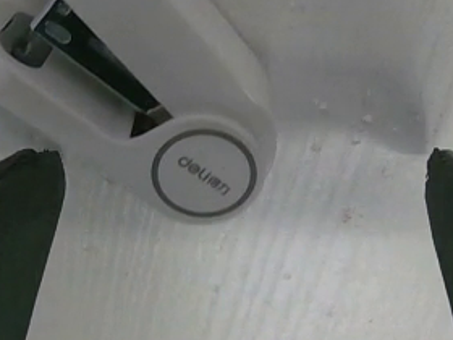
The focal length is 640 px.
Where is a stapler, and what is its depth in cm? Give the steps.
Pixel: (120, 63)
Endpoints: (63, 147), (209, 1)
Size in pixels = √((209 − 63)² + (147 − 1)²) = 206 px
Physical size ≈ 4.3 cm
Depth = focal length × physical size ÷ size in pixels = 640 × 4.3 ÷ 206 = 13.4 cm
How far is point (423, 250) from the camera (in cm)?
17.1
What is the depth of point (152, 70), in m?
0.13
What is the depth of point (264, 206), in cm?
16.4
